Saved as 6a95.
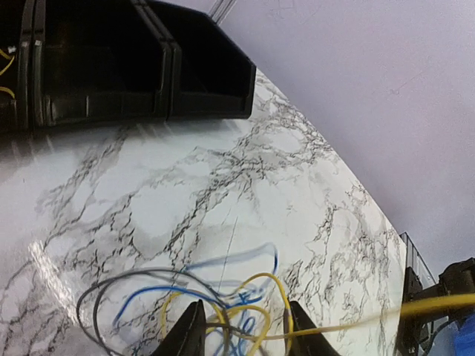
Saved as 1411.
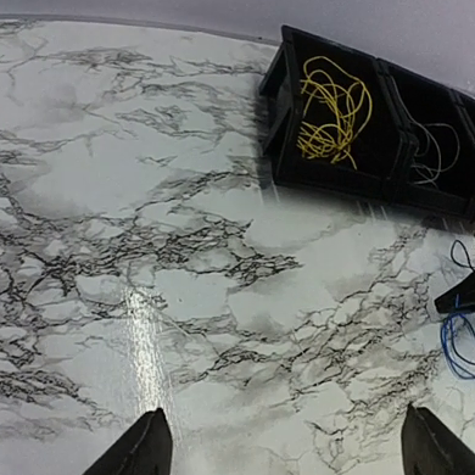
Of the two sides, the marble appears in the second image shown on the left.
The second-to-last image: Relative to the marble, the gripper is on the right.
